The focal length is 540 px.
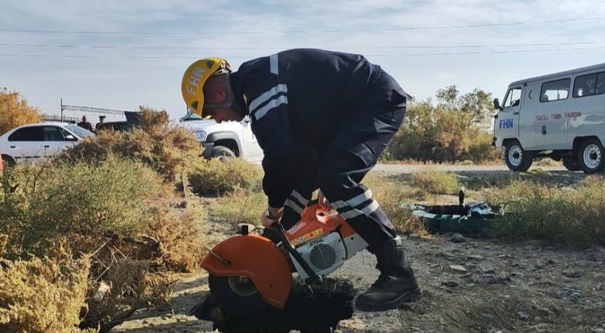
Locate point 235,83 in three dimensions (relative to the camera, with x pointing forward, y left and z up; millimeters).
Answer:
(3220, 401, 495)

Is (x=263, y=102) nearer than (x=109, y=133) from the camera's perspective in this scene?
Yes

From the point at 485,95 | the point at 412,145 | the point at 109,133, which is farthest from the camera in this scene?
the point at 485,95

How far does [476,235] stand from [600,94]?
7.82m

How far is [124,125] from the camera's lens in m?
11.2

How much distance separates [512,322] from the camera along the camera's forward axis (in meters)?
3.29

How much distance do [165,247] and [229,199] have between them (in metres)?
3.56

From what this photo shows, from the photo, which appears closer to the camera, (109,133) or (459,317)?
(459,317)

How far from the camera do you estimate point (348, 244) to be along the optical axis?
333cm

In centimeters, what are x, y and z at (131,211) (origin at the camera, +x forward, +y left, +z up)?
(395, 127, -33)

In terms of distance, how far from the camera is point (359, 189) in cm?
303

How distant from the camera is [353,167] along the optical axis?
3004mm

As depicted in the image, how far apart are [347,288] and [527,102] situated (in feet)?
37.5

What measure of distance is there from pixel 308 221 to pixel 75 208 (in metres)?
1.59

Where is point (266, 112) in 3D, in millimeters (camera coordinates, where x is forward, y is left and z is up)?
(2979, 198, 301)

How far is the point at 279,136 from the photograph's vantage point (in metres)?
2.90

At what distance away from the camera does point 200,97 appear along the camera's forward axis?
326 centimetres

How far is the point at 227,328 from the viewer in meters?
3.29

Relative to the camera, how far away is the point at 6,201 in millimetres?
3156

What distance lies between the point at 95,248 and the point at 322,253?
5.20 ft

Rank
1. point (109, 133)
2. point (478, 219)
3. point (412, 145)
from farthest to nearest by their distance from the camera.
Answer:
1. point (412, 145)
2. point (109, 133)
3. point (478, 219)

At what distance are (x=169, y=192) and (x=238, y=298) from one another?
4.03 metres
